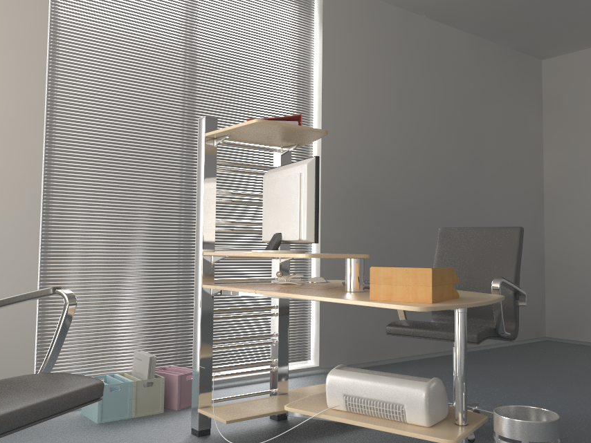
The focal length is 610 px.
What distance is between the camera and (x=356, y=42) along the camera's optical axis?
4.88m

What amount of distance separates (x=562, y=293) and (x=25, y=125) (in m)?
5.31

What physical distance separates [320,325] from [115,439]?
196 centimetres

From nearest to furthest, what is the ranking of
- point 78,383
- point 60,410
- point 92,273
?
point 60,410
point 78,383
point 92,273

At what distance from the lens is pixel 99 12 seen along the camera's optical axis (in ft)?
12.1

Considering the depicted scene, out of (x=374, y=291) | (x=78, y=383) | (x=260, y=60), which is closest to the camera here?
(x=78, y=383)

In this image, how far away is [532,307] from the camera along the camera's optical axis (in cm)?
630

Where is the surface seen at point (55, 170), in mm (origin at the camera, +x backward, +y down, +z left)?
(-3502, -292, 1364)

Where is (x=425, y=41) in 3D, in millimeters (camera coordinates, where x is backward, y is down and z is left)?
(-5401, -1602, -1151)

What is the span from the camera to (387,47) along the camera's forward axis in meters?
5.11

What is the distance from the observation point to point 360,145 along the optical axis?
16.0 ft

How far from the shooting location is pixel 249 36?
4.34 metres

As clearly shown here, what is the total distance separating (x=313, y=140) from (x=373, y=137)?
1965mm

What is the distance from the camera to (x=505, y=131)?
6.11 m

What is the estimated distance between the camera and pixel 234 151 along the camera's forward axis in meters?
4.23

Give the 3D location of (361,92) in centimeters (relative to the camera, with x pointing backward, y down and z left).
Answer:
(-490, -103, -53)

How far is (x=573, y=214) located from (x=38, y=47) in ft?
17.1

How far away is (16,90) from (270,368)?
6.66ft

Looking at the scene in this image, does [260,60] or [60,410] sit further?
[260,60]

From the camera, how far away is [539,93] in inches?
257

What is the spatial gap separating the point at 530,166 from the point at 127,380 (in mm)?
4745

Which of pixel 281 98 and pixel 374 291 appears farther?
pixel 281 98

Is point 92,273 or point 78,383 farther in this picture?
point 92,273
